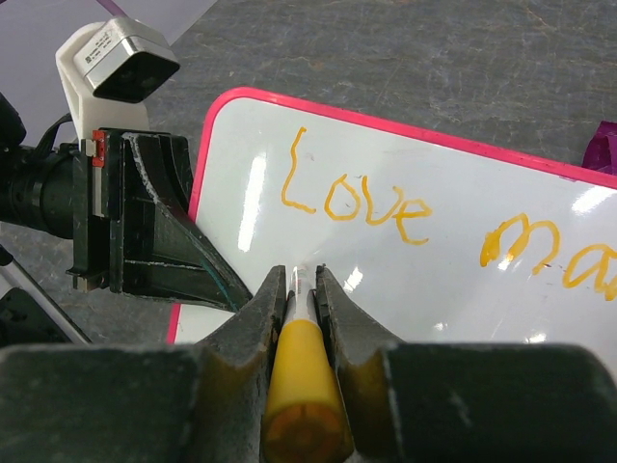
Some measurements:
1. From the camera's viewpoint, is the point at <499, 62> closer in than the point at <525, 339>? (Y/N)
N
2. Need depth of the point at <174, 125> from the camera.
Somewhere near 52.0 centimetres.
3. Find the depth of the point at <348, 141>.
20.0 centimetres or so.
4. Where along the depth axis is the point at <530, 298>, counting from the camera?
It's roughly 18.4 centimetres from the lens.
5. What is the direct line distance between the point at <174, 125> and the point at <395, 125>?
That's roughly 41.2 centimetres.
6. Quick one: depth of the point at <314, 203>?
Around 21.2 centimetres.
